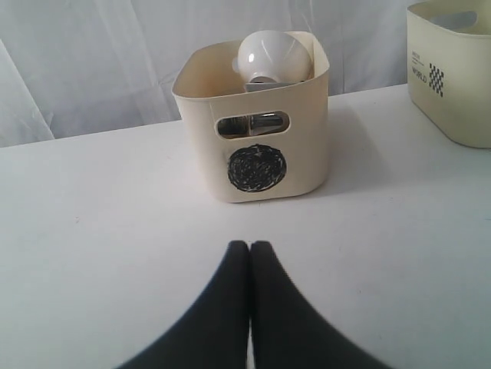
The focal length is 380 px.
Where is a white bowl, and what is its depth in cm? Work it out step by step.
Location: (271, 55)
Edge pixels: (238, 56), (310, 56)
Span in the image = 310 - 238 = 72 px
Real span ≈ 10.3 cm
Depth = focal length × real span / span in the image = 380 × 10.3 / 72 = 54.4 cm
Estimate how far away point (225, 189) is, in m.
0.450
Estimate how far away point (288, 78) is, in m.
0.512
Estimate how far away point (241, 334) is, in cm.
7.1
